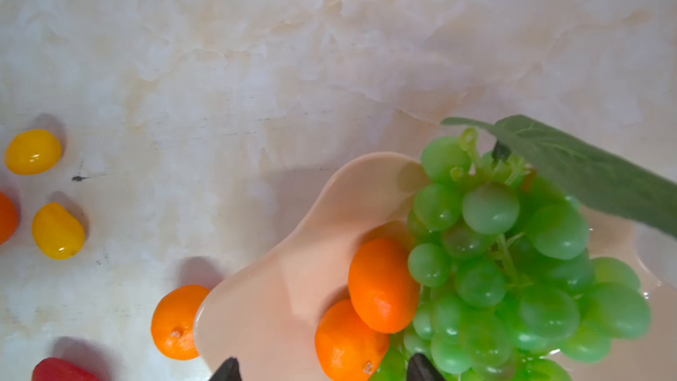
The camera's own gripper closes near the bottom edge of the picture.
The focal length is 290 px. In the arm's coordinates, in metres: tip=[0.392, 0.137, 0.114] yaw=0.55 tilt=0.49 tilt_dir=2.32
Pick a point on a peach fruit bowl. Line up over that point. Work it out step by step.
Peach fruit bowl: pixel (275, 300)
Going straight down, the gripper lands at: (341, 305)
Gap right in the image: about -0.035 m
Gap up in the image: about 0.005 m
Image right, in the arm's axes = (cos(yaw), sin(yaw)) = (cos(0.55), sin(0.55)) = (0.853, 0.523)
Image up, in the arm's axes = (-sin(yaw), cos(yaw)) = (-0.523, 0.853)
Move = gap right * image right + gap up * image up = -0.035 * (0.853, 0.523) + 0.005 * (-0.523, 0.853) = (-0.032, -0.014) m
New position = tip + move = (0.392, 0.137) + (-0.032, -0.014) = (0.360, 0.123) m
Length of the move = sqrt((-0.032)^2 + (-0.014)^2) = 0.035 m
Lined up before moving (within 0.02 m)? 0.035 >= 0.02, so no
